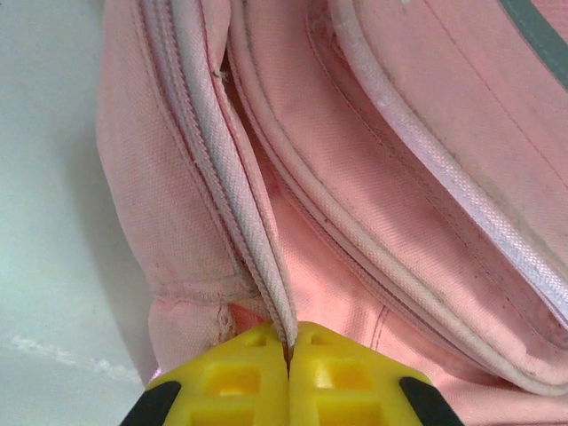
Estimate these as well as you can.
3D dist the spot at pixel (x=183, y=249) to the spot at pixel (x=361, y=382) (cm) ... 5
farthest of the spot at pixel (x=144, y=218) and the spot at pixel (x=91, y=130) ... spot at pixel (x=91, y=130)
depth of the spot at pixel (x=183, y=249) (cm) ... 9
distance from the spot at pixel (x=238, y=282) to the spot at pixel (x=144, y=218) (cm) ... 3
measured depth of the spot at pixel (x=238, y=282) (cm) ... 9
how much farther the spot at pixel (x=121, y=264) is than the spot at pixel (x=361, y=382) (cm) ... 7
the spot at pixel (x=249, y=304) camera depth (cm) ... 9
